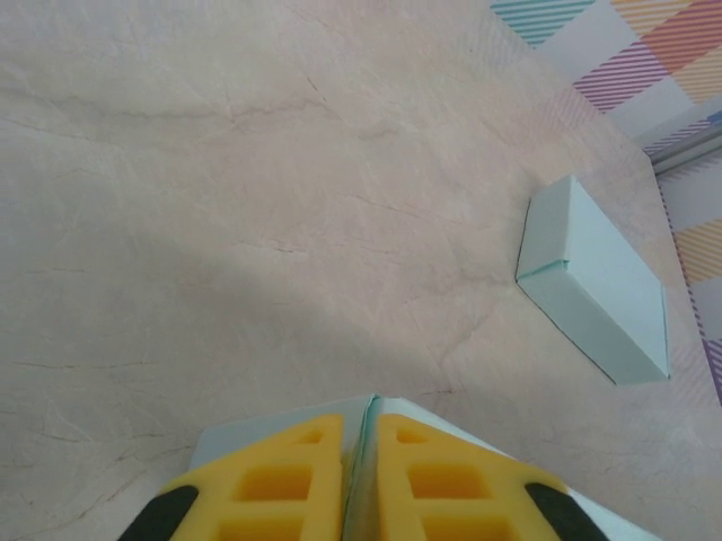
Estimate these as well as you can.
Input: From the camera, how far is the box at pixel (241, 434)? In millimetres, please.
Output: 150 mm
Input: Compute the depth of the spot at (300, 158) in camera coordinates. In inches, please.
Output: 9.6 in
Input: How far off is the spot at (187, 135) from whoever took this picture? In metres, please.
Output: 0.206 m
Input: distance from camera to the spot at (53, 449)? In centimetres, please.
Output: 14.0 cm
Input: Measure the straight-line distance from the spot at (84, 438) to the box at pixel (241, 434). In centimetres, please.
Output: 5.2 cm
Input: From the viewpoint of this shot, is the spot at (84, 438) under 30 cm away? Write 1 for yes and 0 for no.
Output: 1
